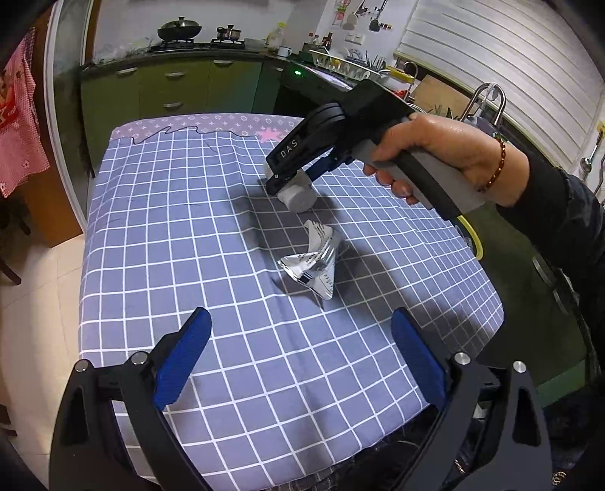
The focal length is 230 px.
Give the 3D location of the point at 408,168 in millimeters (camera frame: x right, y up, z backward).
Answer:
(88, 64, -169)

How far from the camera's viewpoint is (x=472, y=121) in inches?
37.13

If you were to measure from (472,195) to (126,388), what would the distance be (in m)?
0.23

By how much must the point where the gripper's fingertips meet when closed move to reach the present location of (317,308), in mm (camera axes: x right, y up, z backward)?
(16, -23, -83)

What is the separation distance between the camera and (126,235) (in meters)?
0.20

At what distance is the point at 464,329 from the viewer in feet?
0.81

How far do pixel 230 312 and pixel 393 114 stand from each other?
8.32 inches

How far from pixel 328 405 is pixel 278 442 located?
2.03 inches

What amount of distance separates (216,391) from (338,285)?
6.14 inches

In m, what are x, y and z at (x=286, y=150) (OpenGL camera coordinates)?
(-0.013, 0.088, -0.200)

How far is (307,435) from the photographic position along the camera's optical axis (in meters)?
0.14

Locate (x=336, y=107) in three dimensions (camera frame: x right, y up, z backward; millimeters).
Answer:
(29, 115, -164)

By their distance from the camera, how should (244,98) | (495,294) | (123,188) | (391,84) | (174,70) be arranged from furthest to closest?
1. (244,98)
2. (391,84)
3. (174,70)
4. (495,294)
5. (123,188)

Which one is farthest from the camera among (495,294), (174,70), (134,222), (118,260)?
(174,70)

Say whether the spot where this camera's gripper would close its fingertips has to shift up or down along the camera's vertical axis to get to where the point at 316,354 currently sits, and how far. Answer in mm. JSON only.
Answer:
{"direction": "down", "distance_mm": 57}

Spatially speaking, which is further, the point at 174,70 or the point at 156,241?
the point at 174,70

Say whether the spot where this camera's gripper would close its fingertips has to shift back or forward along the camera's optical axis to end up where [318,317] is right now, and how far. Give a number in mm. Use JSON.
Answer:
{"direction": "forward", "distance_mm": 78}

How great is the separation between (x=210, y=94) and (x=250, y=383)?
1.70m

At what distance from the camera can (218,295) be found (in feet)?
0.64

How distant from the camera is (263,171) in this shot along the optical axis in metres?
0.33

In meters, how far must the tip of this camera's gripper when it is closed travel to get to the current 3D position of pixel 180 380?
0.08

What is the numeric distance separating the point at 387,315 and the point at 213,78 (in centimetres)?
166.7

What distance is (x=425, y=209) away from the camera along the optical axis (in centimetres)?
41.5

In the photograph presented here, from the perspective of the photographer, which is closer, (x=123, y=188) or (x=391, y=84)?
(x=123, y=188)

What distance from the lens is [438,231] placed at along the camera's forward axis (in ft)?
1.24

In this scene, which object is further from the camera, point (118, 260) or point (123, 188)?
point (123, 188)

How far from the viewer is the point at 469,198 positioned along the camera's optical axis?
0.469ft
